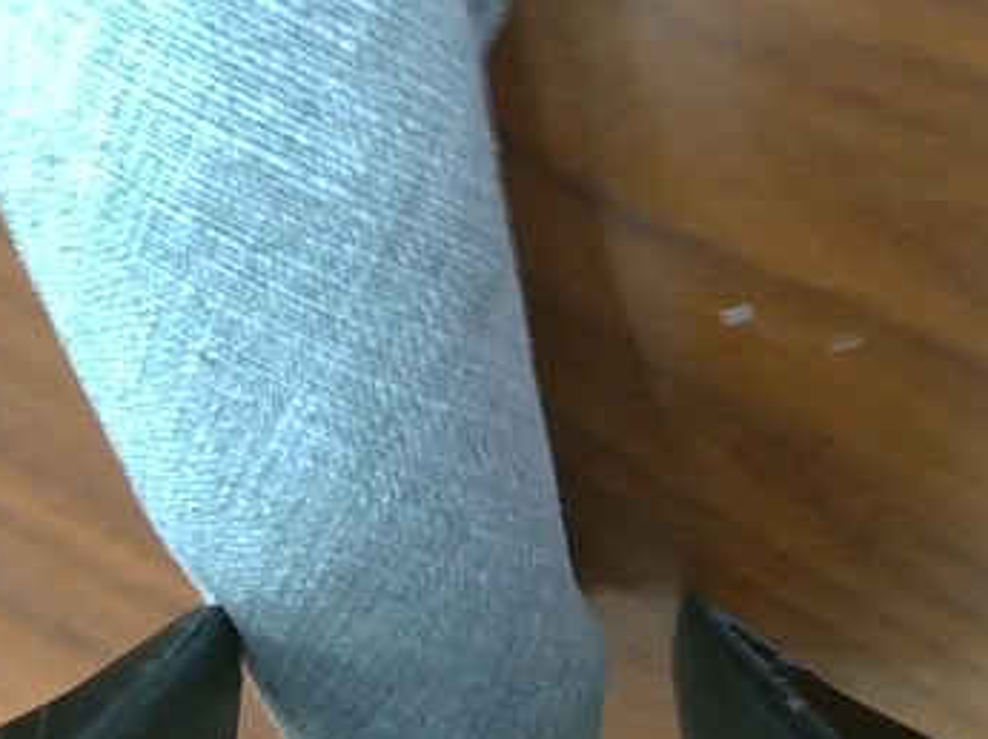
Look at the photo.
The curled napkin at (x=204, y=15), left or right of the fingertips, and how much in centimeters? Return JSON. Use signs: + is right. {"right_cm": -2.1}
